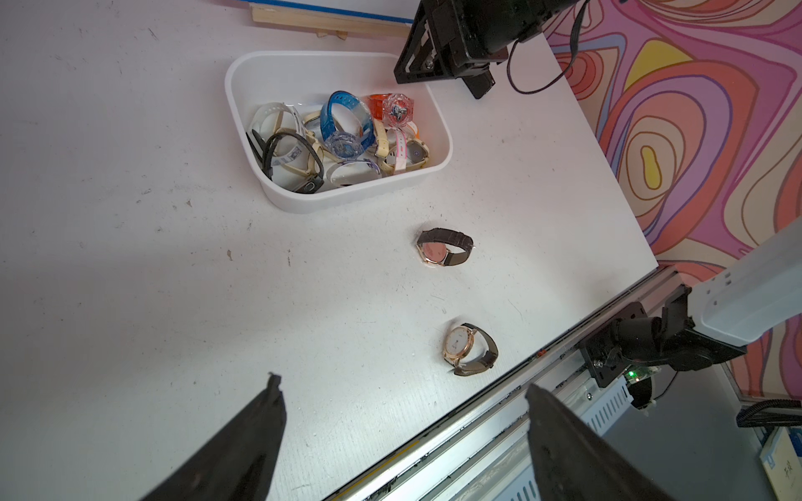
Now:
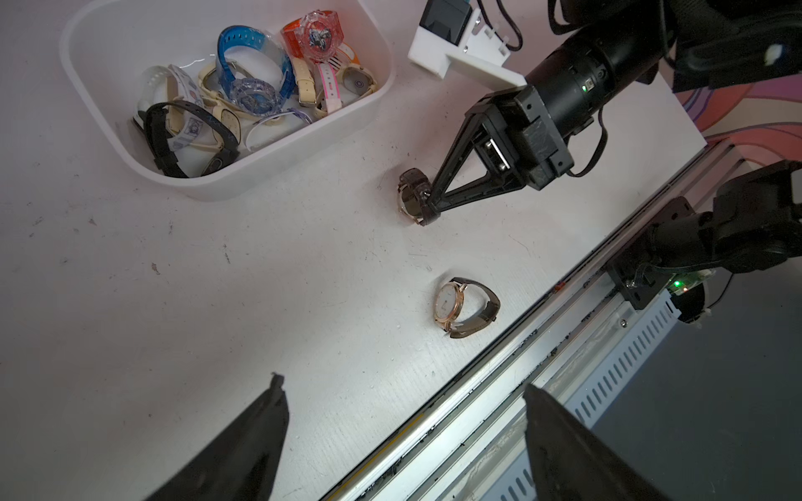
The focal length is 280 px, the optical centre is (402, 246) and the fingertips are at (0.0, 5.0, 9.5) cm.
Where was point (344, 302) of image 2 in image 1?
[374, 322]
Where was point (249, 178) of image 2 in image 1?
[326, 203]
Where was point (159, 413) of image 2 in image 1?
[202, 383]
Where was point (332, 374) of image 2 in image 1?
[353, 384]
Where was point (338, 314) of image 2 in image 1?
[367, 331]
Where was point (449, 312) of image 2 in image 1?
[460, 350]
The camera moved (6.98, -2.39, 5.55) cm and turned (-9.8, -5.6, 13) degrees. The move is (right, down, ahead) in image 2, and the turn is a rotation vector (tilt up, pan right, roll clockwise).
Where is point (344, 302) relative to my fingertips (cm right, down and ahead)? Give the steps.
In image 1: (374, 322)
Lens distortion: small
With the camera's turn undone = (374, 322) rotated by (9.8, 5.6, -13) degrees = (414, 274)
Parallax in x = 414 - 344 = 70 px
Pixels from centre = 414 - 402 = 12 px
Depth = (focal length · move right - pixels from centre · move ahead) / parallax = (280 · 6.98 - 12 · 5.55) / 70 = (1954.4 - 66.6) / 70 = 1887.8 / 70 = 27.0 cm
Right of the camera ≈ -5.5 cm
Down from the camera ≈ 5.0 cm
Offset = (right, down, depth) - fingertips = (-5.5, 5.0, 27.0) - (0.0, 5.0, 9.5) = (-5.5, 0.0, 17.5) cm
If I closed now, would that point be between the fingertips? no
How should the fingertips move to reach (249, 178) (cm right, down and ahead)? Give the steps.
In image 1: (326, 203)
Lens distortion: small
With the camera's turn undone = (326, 203) rotated by (9.8, 5.6, -13) degrees = (339, 170)
Parallax in x = 339 - 249 = 90 px
Pixels from centre = 339 - 402 = -63 px
Depth = (focal length · move right - pixels from centre · move ahead) / parallax = (280 · 6.98 - (-63) · 5.55) / 90 = (1954.4 - (-349.65)) / 90 = 2304.05 / 90 = 25.6 cm
Right of the camera ≈ -14.0 cm
Down from the camera ≈ -5.8 cm
Offset = (right, down, depth) - fingertips = (-14.0, -5.8, 25.6) - (0.0, 5.0, 9.5) = (-14.0, -10.8, 16.1) cm
If I closed now, would that point be between the fingertips? no
